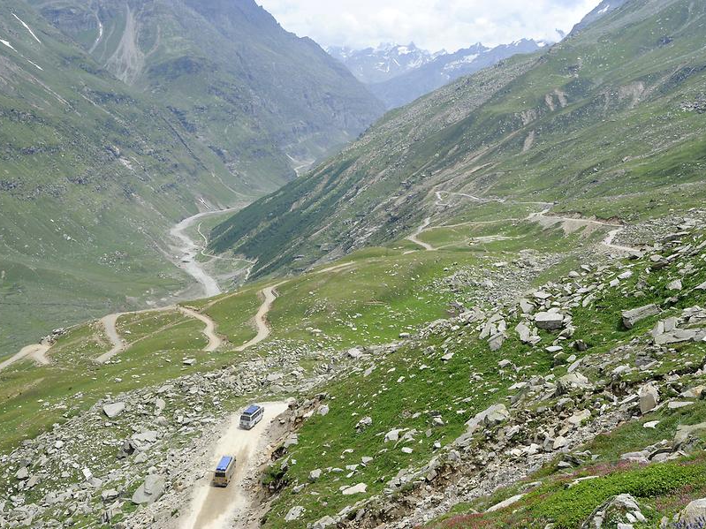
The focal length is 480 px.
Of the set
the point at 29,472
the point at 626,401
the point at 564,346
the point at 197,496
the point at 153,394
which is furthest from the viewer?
the point at 153,394

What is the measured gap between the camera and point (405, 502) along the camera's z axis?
26.3m

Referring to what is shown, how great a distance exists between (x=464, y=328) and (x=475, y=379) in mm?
10846

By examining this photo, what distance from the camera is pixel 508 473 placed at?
23538 millimetres

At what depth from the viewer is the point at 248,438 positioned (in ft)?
162

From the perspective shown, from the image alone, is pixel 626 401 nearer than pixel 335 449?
Yes

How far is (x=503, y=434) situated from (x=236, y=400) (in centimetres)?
4046

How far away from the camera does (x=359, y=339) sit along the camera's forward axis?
2972 inches

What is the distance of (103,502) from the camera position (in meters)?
44.4

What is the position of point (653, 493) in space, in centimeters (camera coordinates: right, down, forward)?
(937, 715, 1483)

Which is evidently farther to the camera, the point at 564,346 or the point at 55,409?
the point at 55,409

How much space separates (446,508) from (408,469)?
5.46 metres

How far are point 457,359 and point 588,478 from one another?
2140 centimetres

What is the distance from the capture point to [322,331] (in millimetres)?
78672

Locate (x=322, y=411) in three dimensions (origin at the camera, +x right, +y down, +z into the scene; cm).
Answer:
(-281, 1384, 4508)

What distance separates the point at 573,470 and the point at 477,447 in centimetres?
760

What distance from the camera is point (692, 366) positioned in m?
22.9

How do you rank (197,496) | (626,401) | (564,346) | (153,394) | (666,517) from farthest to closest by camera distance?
(153,394) → (197,496) → (564,346) → (626,401) → (666,517)

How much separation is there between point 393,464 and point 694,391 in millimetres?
17599

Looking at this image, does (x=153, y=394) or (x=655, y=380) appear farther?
(x=153, y=394)

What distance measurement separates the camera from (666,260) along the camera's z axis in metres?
35.6

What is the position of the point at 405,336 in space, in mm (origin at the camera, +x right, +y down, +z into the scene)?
(6884, 9473, 62987)

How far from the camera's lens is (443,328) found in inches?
1946
